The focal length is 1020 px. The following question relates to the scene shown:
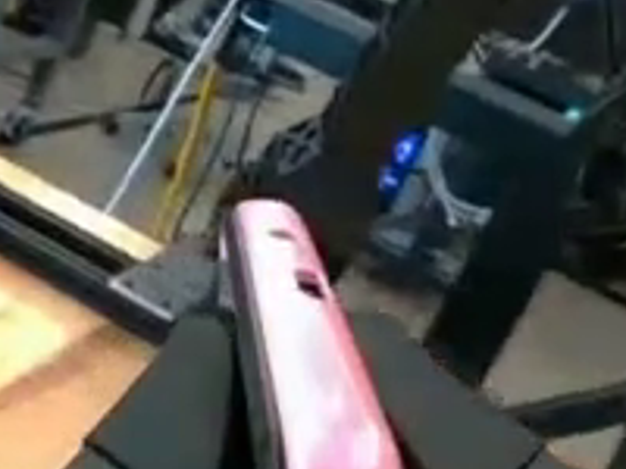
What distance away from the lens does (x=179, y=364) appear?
0.297 feet

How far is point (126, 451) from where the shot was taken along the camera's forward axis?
7.3cm

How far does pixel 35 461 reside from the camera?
1.637 ft

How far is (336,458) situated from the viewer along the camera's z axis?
75mm

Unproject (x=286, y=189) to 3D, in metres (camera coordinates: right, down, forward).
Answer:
(-0.019, -0.028, 0.627)

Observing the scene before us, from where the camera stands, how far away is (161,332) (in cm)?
67.8

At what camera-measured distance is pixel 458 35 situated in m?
0.55

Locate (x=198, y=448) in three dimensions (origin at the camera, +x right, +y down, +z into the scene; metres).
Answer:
(-0.009, 0.016, 0.074)

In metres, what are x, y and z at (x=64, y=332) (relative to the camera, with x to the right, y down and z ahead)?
(-0.162, 0.064, 0.644)

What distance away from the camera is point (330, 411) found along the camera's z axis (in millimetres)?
79

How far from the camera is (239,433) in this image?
89mm

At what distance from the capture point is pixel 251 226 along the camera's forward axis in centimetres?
11.3
